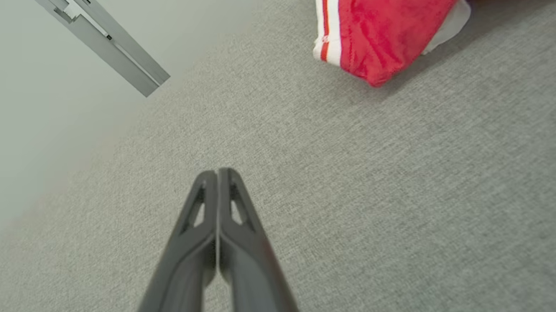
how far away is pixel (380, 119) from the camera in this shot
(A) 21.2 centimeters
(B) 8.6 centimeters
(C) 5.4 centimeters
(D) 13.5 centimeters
(A) 21.2 centimeters
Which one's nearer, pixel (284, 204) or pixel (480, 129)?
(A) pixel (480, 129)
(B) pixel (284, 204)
(A) pixel (480, 129)
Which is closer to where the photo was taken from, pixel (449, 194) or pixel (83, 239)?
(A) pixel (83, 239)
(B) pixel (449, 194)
(B) pixel (449, 194)
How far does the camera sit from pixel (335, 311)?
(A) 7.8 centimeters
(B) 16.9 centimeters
(B) 16.9 centimeters
